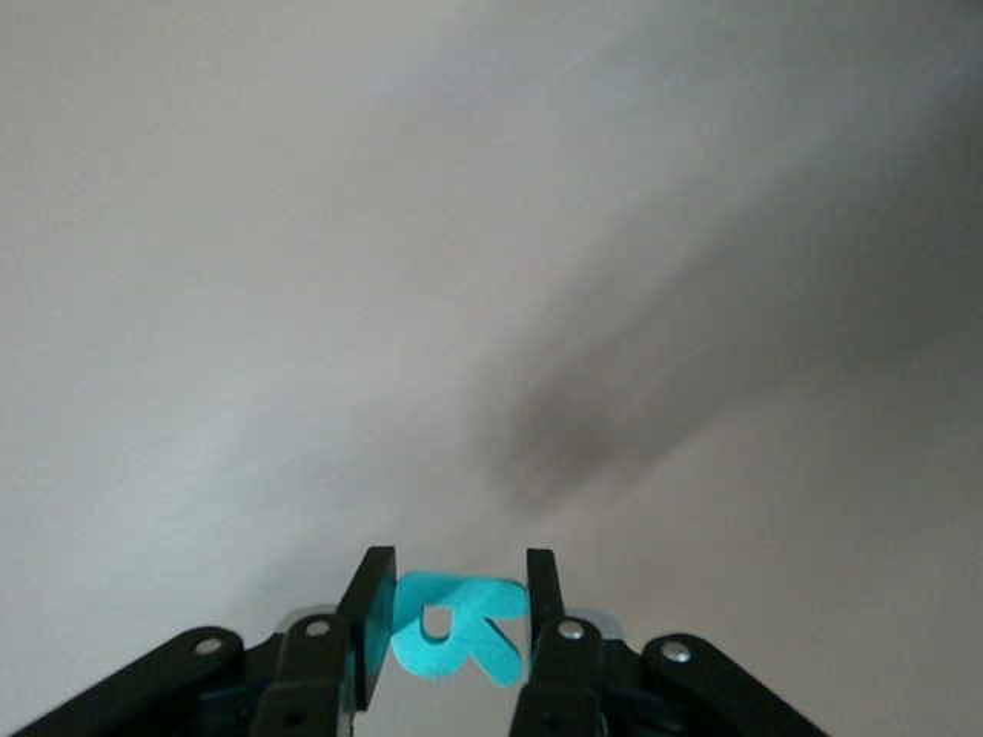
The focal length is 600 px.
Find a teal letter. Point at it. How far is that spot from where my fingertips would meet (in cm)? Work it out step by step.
Where the fingertips would meet: pixel (459, 600), depth ~ 16.4 cm
Teal letter: pixel (476, 602), depth ~ 14.7 cm
Forward = object depth - fingertip depth = 14.7 - 16.4 = -1.7 cm
Right of the fingertips ~ 0.6 cm
Down from the fingertips ~ -0.6 cm
Straight-line distance = sqrt(forward**2 + right**2 + down**2) = sqrt((-1.7)**2 + 0.6**2 + (-0.6)**2) = 1.9 cm
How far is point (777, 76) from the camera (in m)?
0.186
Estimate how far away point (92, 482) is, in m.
0.227
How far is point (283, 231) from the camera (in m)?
0.205
